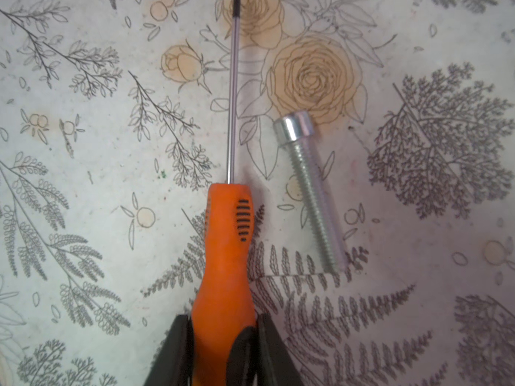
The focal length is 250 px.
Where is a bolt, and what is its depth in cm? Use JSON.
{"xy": [311, 195], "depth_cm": 10.5}
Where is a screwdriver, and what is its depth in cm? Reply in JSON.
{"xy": [227, 241], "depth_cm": 8.7}
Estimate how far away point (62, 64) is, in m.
0.115
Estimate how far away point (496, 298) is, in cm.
9.9
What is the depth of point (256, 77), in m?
0.110
